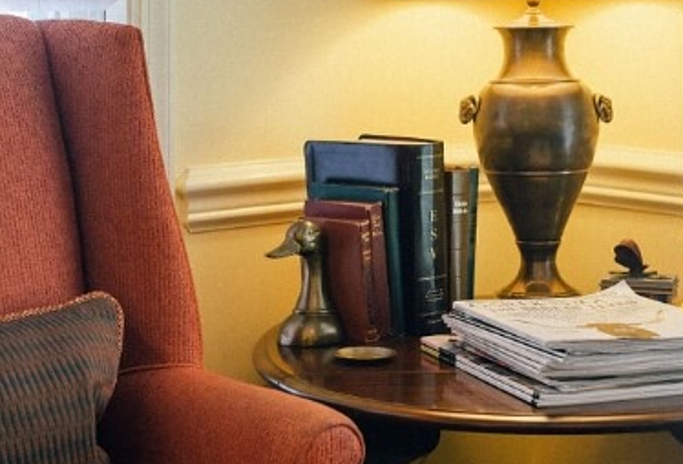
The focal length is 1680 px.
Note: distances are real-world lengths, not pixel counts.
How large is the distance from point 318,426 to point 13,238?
1.55ft

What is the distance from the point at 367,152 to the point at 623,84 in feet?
1.83

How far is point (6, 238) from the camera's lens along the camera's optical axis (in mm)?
1904

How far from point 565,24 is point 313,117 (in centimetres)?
42

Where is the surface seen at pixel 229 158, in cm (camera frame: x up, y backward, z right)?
(11, -241, -16)

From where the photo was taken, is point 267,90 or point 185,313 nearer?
point 185,313

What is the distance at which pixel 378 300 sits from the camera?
2173mm

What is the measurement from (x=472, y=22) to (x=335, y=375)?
0.83 meters

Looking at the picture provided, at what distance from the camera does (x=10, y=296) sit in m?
1.89

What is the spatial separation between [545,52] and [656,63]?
300 millimetres

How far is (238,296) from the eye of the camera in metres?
2.45

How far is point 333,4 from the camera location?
2493 mm

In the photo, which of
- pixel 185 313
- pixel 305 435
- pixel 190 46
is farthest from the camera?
pixel 190 46

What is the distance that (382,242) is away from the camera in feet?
7.09

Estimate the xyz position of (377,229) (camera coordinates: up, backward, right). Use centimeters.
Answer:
(0, -216, 5)

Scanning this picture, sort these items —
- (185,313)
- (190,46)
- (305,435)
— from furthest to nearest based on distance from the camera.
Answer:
(190,46) > (185,313) > (305,435)

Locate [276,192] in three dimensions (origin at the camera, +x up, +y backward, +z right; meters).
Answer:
(0.06, -2.46, -0.09)

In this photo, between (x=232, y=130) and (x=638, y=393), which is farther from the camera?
(x=232, y=130)

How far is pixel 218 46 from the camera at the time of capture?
239 cm

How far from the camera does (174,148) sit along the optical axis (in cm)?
235

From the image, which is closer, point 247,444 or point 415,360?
point 247,444

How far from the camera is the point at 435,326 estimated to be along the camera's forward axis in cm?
220

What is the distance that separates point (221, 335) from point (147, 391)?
562mm
